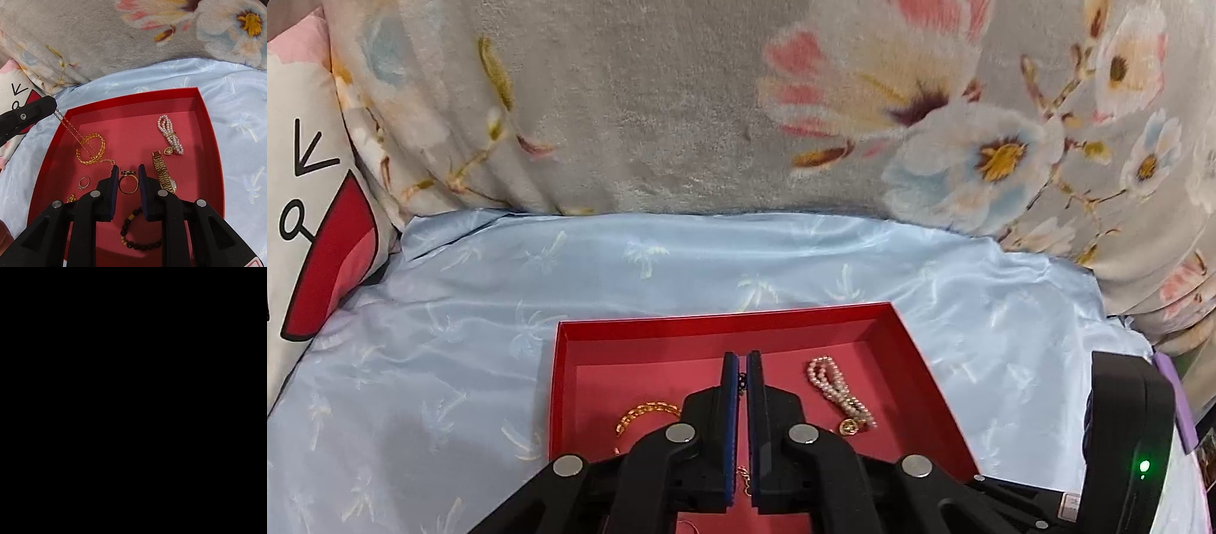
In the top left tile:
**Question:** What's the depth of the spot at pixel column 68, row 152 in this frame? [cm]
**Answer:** 22.4 centimetres.

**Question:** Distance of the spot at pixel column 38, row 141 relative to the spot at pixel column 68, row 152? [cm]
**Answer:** 16.5 centimetres.

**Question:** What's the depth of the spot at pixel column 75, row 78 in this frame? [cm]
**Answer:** 35.8 centimetres.

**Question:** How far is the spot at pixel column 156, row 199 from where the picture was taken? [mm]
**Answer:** 75 millimetres.

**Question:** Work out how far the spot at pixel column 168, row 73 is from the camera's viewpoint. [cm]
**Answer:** 24.3 centimetres.

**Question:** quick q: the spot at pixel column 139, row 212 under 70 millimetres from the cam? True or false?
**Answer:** False.

